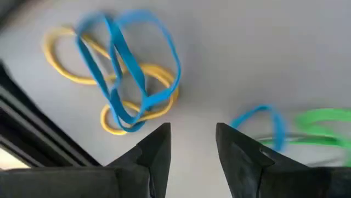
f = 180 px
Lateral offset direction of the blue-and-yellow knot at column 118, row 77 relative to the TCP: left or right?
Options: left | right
left
